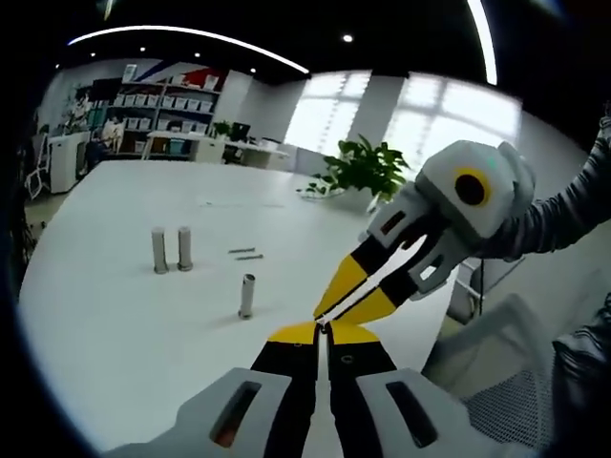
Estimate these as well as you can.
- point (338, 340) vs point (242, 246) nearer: point (338, 340)
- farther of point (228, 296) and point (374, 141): point (374, 141)
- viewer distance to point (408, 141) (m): 2.370
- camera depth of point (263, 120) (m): 4.678
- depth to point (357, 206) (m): 0.961
